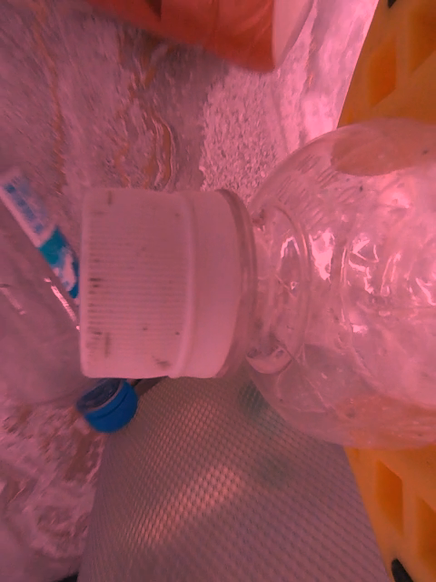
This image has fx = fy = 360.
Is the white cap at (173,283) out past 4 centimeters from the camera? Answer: yes
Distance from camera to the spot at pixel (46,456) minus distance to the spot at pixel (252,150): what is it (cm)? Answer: The spot at pixel (46,456) is farther by 7.9 centimeters.
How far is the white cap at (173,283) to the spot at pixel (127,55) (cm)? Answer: The distance is about 13.7 centimeters.
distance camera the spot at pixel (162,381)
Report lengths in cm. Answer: I'd say 22.1 centimeters.
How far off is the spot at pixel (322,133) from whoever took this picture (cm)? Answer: 18.5 centimeters.
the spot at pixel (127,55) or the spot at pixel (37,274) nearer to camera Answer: The spot at pixel (127,55).
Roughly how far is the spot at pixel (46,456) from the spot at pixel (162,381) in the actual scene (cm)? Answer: approx 12.2 centimeters
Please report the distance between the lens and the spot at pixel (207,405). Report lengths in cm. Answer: The depth is 18.6 centimeters.
